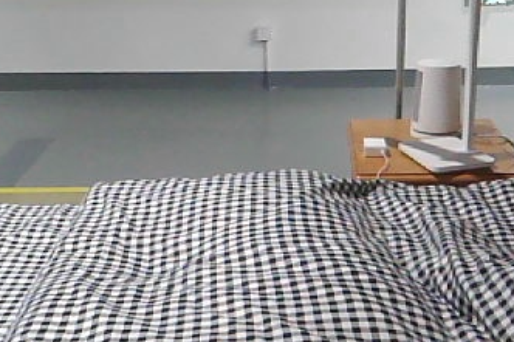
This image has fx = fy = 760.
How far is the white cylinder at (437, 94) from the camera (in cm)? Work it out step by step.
Actual size ≈ 18.5 cm
Edge pixels: (436, 134), (439, 60)
Size in the image = √((439 − 436)² + (134 − 60)²) = 74 px
Depth = focal length × actual size ÷ size in the image = 760 × 18.5 ÷ 74 = 190.0 cm
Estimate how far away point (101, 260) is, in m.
1.163
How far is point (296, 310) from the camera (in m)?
0.936
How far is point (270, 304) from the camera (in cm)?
95.5
